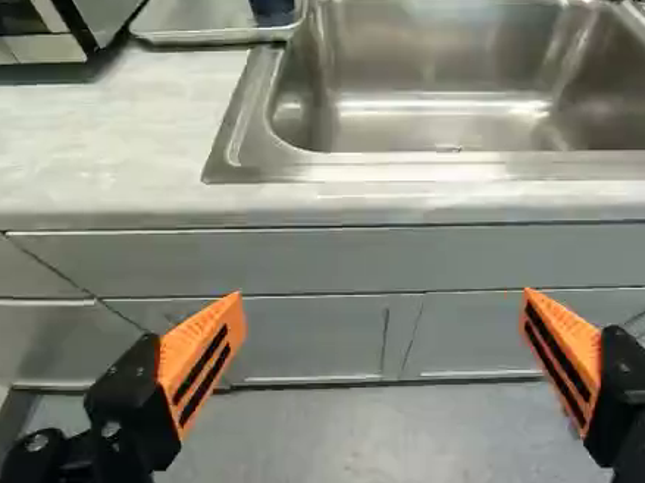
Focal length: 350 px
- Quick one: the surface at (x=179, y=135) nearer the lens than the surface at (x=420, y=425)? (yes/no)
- yes
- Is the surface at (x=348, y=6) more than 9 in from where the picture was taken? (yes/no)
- yes
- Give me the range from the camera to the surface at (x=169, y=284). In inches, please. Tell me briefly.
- Roughly 17.7 in.
